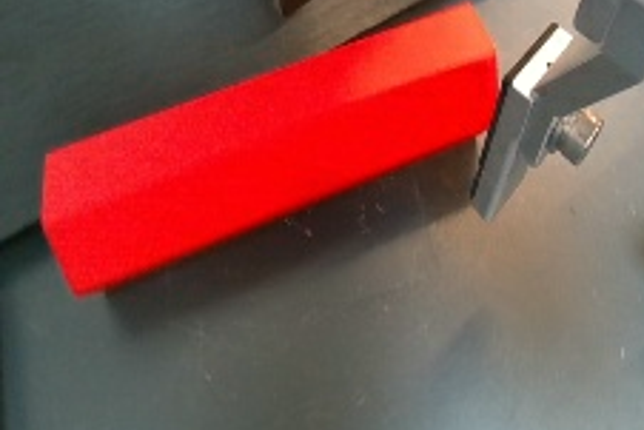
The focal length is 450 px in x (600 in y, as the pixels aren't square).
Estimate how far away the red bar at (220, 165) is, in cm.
13.7
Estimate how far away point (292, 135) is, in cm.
14.2
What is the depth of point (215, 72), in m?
0.176
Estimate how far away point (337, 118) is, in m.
0.145
